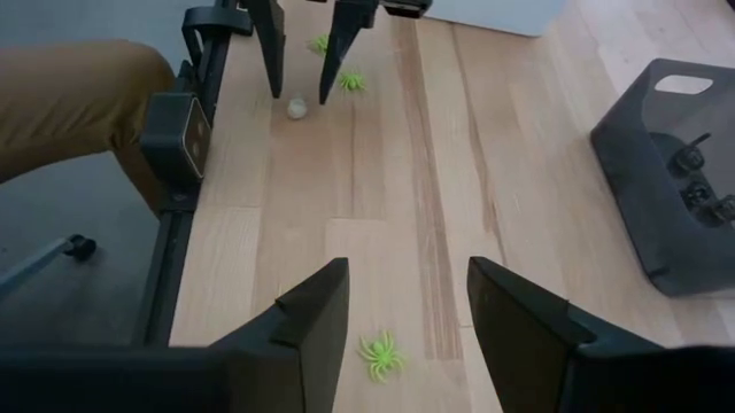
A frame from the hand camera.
**Now determine: the lime-green spider at pixel column 379, row 352 or the point at column 567, row 172, which is farther from the camera?**
It would be the point at column 567, row 172.

**Which is nearer to the camera, would you say: the point at column 696, row 210 or the point at column 273, row 186?**
The point at column 273, row 186 is the nearer one.

**what is distance between the point at column 426, row 202 and the lime-green spider at pixel column 379, row 352
(in mm)**
Looks like 127 millimeters.

**The point at column 315, row 309 — depth in mm?**
Around 72 millimeters.

**Depth to the point at column 480, row 166, please. (in mm)**
Close to 341 millimeters.

**Calculate the distance from the point at column 480, row 166 to the point at column 696, row 210. (in mm)**
I'd say 214 millimeters.

